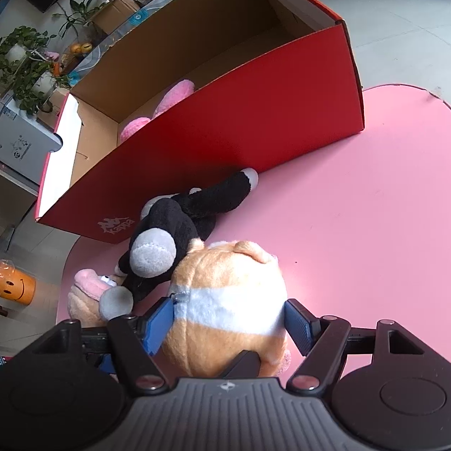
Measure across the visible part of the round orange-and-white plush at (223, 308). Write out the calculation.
Actual span: about 5.5 cm
Edge pixels: (174, 308), (282, 308)
Apparent span = 282 - 174 = 108 px
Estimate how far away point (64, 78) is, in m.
1.186
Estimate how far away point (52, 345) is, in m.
0.069
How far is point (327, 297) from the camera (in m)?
0.170
